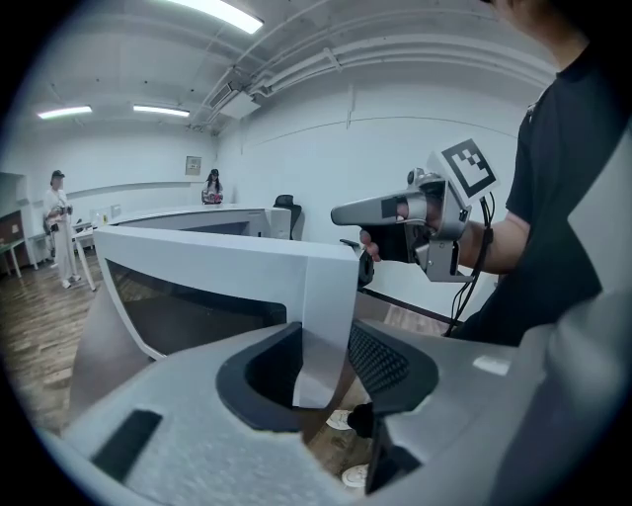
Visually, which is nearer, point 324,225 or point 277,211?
point 277,211

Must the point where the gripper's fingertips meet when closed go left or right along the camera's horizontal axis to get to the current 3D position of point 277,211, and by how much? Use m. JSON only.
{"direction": "left", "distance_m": 0.121}

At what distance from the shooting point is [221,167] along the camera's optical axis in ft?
11.254

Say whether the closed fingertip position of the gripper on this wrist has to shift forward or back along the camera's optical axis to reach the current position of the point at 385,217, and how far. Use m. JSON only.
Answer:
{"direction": "forward", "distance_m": 0.033}

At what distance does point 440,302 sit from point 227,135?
221.02 inches

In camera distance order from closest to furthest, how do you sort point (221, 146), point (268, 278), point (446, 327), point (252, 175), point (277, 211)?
point (268, 278)
point (277, 211)
point (446, 327)
point (252, 175)
point (221, 146)

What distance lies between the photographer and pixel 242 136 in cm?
270.3

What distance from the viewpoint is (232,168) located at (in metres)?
3.095

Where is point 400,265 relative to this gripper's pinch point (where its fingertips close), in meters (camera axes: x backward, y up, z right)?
(-1.438, -0.109, 0.894)

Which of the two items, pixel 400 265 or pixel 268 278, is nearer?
pixel 268 278

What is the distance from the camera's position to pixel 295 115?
1879 mm

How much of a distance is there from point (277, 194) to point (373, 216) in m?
2.541

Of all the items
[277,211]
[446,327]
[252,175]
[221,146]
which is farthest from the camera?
[221,146]

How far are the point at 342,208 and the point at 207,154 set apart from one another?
5.434 m

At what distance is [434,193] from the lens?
12.5 cm

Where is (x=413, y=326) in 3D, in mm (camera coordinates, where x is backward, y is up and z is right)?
(-1316, -796, 979)

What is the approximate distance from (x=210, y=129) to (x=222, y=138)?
53.1cm

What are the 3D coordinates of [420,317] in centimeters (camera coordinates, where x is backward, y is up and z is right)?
(-143.3, -76.6, 114.5)

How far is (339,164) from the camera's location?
171.5cm

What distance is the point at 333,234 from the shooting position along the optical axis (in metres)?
1.970

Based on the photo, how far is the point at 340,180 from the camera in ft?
5.756

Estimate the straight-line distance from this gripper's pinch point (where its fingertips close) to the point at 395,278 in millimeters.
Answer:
1748

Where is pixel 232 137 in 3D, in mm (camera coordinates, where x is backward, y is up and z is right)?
(-2933, 2880, -2221)

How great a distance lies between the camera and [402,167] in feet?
4.399

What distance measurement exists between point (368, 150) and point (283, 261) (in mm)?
1911

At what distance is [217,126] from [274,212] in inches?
201.50

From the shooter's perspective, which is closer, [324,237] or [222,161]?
[324,237]
